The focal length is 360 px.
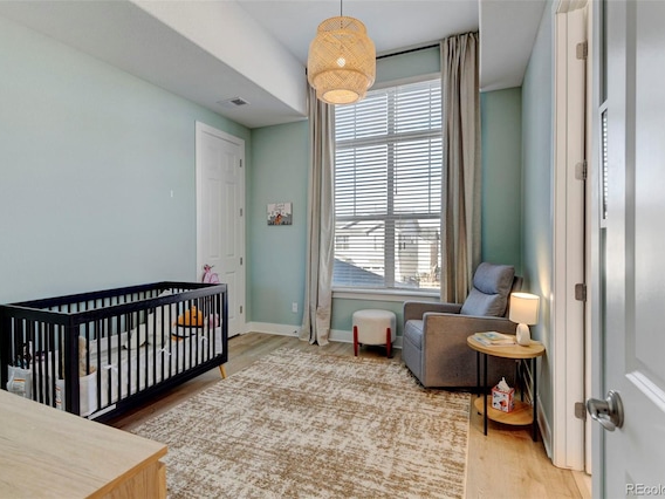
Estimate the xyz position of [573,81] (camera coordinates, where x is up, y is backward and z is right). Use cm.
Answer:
(86, -185, 123)

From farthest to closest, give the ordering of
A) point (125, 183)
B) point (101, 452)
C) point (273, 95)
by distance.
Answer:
point (273, 95), point (125, 183), point (101, 452)

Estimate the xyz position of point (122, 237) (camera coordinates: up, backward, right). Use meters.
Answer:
(0.10, -3.01, -1.79)

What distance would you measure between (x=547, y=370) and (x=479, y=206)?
6.06ft

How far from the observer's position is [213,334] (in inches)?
116

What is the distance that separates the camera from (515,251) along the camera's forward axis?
11.6ft

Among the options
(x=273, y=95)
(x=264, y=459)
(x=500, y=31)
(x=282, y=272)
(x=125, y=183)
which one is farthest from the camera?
(x=282, y=272)

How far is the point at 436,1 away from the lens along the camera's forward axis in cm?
310

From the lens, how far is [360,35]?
2.45m

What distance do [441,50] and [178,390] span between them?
158 inches

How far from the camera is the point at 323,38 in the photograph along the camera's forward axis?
2.43 m

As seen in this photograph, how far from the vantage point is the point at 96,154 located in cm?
280

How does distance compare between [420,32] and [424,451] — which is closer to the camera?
[424,451]

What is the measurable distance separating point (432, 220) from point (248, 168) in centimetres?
243

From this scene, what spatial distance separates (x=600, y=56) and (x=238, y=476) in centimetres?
213

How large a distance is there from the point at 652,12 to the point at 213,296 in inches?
116

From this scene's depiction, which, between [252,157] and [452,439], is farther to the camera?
[252,157]

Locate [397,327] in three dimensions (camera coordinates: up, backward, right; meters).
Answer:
(-0.86, -3.97, 0.72)

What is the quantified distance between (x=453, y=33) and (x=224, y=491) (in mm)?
4171

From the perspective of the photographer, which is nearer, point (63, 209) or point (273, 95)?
point (63, 209)

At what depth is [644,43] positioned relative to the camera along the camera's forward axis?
62 cm

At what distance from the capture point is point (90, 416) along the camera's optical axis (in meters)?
1.98

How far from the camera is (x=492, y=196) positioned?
3614mm
